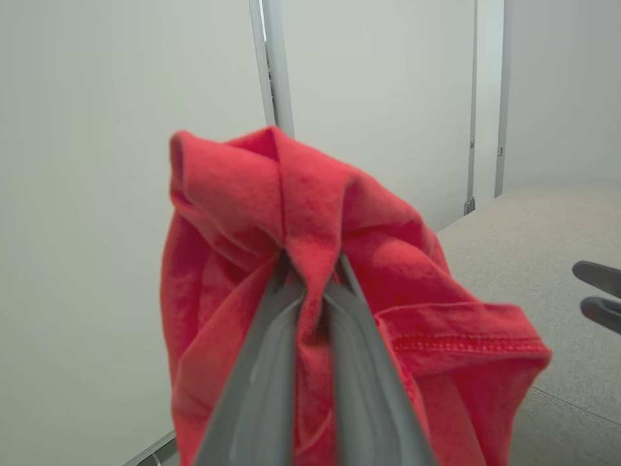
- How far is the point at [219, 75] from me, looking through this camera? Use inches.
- 24.4in, roughly.
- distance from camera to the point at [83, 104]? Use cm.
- It's about 48.6cm away.
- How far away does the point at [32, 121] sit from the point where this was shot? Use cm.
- 45.1cm, roughly.
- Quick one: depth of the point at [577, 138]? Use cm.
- Around 103.7cm.
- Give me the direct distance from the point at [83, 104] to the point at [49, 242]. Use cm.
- ~22.1cm
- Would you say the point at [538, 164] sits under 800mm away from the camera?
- No
